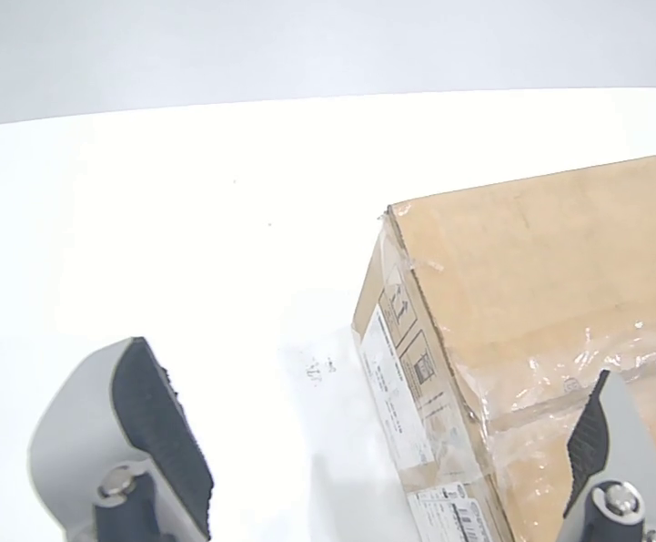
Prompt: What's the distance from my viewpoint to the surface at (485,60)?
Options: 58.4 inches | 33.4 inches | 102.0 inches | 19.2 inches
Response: 58.4 inches

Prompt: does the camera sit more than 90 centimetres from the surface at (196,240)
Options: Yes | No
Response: No

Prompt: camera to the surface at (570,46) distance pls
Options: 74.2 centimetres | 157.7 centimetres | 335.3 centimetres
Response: 157.7 centimetres

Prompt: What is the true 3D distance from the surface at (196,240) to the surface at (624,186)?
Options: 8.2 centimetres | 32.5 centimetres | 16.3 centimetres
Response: 32.5 centimetres

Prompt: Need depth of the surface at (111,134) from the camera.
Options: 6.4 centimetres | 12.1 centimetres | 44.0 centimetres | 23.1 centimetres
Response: 44.0 centimetres

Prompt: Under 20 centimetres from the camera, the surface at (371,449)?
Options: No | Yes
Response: No

